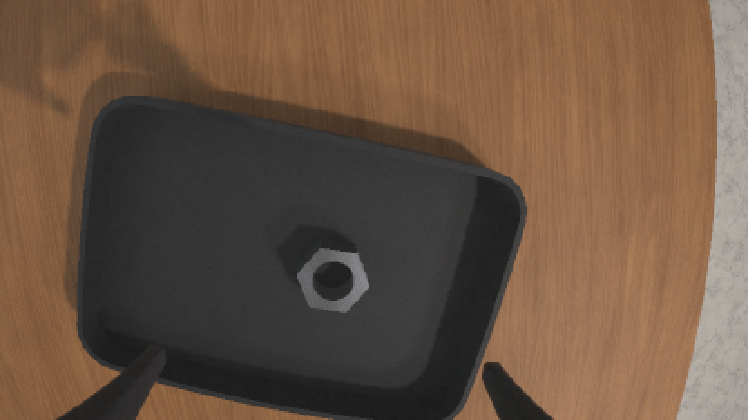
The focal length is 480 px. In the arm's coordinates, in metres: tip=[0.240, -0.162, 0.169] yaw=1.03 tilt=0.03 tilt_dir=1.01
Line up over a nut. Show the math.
Nut: at (339, 294)
Going straight down, the gripper lands at: (322, 236)
Gap right in the picture ≈ 0.010 m
Gap up in the picture ≈ -0.028 m
Picture right, in the arm's axes = (cos(yaw), sin(yaw)) = (cos(1.03), sin(1.03)) = (0.515, 0.857)
Picture up, in the arm's axes = (-sin(yaw), cos(yaw)) = (-0.857, 0.515)
Move = gap right × picture right + gap up × picture up = 0.010 × (0.515, 0.857) + (-0.028) × (-0.857, 0.515) = (0.029, -0.006) m
Target = tip + move = (0.240, -0.162) + (0.029, -0.006) = (0.269, -0.168) m
Length of the move = √(0.029² + (-0.006)²) = 0.030 m
Lined up already (within 0.02 m)? 0.030 ≥ 0.02, so no
